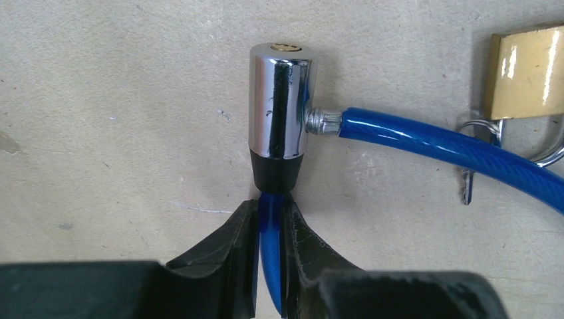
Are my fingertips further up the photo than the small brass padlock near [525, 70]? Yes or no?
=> No.
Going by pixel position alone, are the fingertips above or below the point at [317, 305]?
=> Above.
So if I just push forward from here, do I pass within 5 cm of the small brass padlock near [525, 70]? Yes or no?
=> No.
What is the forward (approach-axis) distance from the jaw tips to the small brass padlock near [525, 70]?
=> 1.0 cm.
